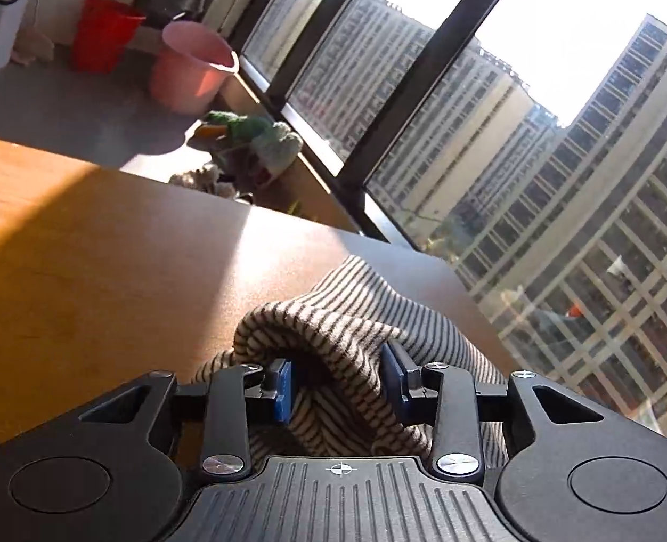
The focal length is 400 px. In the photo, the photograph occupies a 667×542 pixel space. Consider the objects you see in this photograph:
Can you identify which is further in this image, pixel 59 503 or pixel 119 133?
pixel 119 133

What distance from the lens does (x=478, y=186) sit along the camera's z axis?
1.092 metres

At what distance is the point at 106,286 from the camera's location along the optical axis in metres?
0.193

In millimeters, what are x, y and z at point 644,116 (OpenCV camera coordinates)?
(798, -382, 727)

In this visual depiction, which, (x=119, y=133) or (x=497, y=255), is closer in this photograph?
(x=497, y=255)

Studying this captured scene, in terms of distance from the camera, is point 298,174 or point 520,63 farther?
point 298,174

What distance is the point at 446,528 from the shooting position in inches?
1.95

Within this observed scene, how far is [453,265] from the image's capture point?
3.782 feet

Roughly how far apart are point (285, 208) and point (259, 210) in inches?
44.55

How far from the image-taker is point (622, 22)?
72.2 centimetres

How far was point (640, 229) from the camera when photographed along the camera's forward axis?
0.763 m

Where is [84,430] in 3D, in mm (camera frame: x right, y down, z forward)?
(-50, 32, 63)

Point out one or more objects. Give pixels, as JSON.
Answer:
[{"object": "striped garment", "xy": [355, 321]}]

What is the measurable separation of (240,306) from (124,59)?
2.065 meters

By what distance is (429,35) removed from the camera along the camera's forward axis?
1.162 metres

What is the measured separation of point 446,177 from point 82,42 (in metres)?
1.687

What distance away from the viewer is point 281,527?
5.1 centimetres

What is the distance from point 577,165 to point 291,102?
1.271 meters
